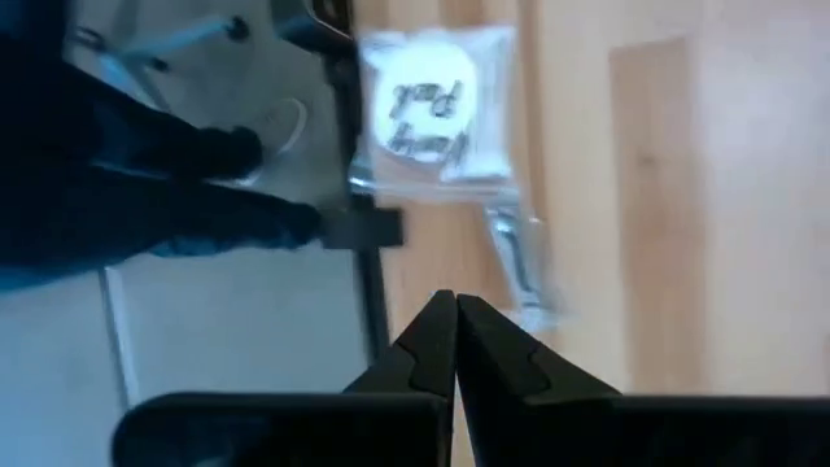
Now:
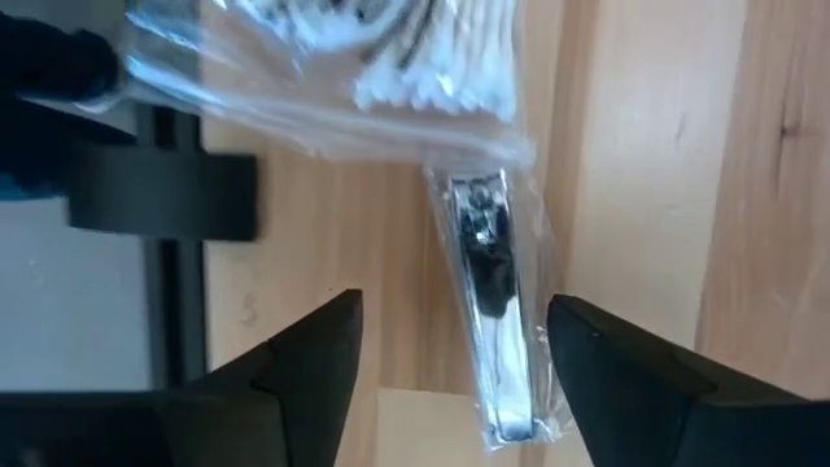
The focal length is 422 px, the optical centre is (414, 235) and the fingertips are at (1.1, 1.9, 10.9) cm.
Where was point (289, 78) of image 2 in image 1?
[411, 174]
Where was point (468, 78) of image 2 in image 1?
[484, 166]
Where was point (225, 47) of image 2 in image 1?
[382, 165]
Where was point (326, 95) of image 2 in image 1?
[429, 179]
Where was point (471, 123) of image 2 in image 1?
[492, 181]
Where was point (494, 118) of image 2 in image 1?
[501, 178]
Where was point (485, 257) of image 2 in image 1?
[510, 234]
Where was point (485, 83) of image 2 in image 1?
[492, 167]
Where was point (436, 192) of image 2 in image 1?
[483, 212]
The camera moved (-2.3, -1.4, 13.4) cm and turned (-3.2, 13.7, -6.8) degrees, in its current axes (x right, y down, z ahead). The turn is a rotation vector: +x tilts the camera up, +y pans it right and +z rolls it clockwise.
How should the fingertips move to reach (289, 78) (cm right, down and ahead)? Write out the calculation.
In image 1: (411, 174)
Lens distortion: small
With the camera's turn undone = (411, 174) rotated by (3.2, -13.7, 6.8) degrees = (317, 141)
Disparity in y = 141 − 78 = 63 px
Pixels from centre = 141 − 235 = -94 px
Depth = (focal length × move down − pixels from centre × move ahead) ÷ disparity = (422 × (-1.4) − (-94) × 13.4) ÷ 63 = (-590.8 − (-1259.6)) ÷ 63 = 668.8 ÷ 63 = 10.6 cm
Right of the camera = (x − centre x) × depth ÷ focal length = (289 − 414) × 10.6 ÷ 422 = -3.1 cm
Down from the camera = (y − centre y) × depth ÷ focal length = (78 − 235) × 10.6 ÷ 422 = -3.9 cm
From the fingertips = (right, down, depth) − fingertips = (-3.1, -3.9, 10.6) − (1.1, 1.9, 10.9) = (-4.2, -5.8, -0.3) cm
Would closing now pinch that exact spot? no
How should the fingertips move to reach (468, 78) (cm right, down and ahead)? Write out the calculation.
In image 1: (484, 166)
Lens distortion: small
With the camera's turn undone = (484, 166) rotated by (3.2, -13.7, 6.8) degrees = (392, 145)
Disparity in x = 392 − 468 = -76 px
Pixels from centre = 392 − 414 = -22 px
Depth = (focal length × move right − pixels from centre × move ahead) ÷ disparity = (422 × (-2.3) − (-22) × 13.4) ÷ (-76) = (-970.6 − (-294.8)) ÷ (-76) = -675.8 ÷ (-76) = 8.9 cm
Right of the camera = (x − centre x) × depth ÷ focal length = (468 − 414) × 8.9 ÷ 422 = 1.1 cm
Down from the camera = (y − centre y) × depth ÷ focal length = (78 − 235) × 8.9 ÷ 422 = -3.3 cm
From the fingertips = (right, down, depth) − fingertips = (1.1, -3.3, 8.9) − (1.1, 1.9, 10.9) = (0.0, -5.2, -2.0) cm
Would closing now pinch that exact spot? no
